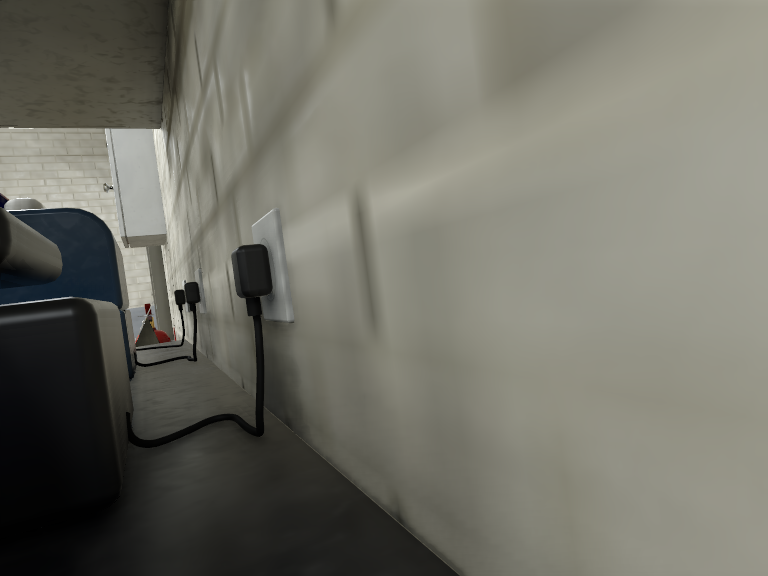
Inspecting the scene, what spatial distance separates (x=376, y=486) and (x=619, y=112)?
0.21 m

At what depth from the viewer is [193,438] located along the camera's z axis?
41.6cm

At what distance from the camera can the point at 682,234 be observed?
0.10 metres

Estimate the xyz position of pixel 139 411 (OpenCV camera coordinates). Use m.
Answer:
(-0.272, 0.137, 0.555)

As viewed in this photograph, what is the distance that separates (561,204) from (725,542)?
77 millimetres

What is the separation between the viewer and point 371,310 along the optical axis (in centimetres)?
23.2

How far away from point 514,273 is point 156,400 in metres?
0.58

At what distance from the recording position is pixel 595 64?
0.351ft

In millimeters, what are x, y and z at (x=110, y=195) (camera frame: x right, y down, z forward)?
(-2685, -908, 4894)

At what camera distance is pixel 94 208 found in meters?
4.83

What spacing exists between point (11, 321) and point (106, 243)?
61.0 cm

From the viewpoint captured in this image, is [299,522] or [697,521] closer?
[697,521]

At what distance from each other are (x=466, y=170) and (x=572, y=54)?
0.155 feet

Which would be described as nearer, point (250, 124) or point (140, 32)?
point (250, 124)

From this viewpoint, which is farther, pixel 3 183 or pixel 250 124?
pixel 3 183

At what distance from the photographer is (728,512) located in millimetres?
94

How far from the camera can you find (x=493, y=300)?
0.15 metres

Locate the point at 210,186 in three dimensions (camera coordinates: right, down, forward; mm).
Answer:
(-228, -134, 656)

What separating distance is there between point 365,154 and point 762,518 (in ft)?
0.58

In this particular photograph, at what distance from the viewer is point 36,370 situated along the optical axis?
26.9 cm

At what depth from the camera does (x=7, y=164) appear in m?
4.55

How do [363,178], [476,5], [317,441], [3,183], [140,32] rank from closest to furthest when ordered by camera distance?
1. [476,5]
2. [363,178]
3. [317,441]
4. [140,32]
5. [3,183]

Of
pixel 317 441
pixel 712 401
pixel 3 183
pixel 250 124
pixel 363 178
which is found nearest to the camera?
pixel 712 401
